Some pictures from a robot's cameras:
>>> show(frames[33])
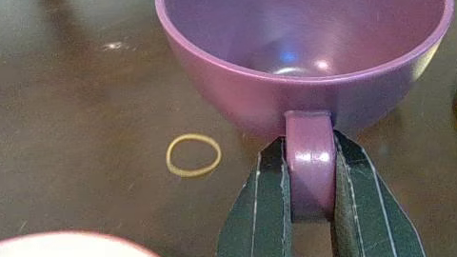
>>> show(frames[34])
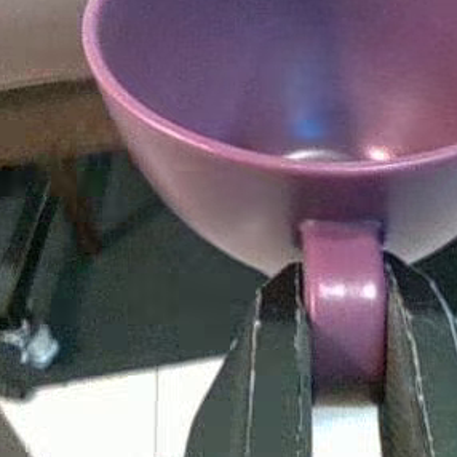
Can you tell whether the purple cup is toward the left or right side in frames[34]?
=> right
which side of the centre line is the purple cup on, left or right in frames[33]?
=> right
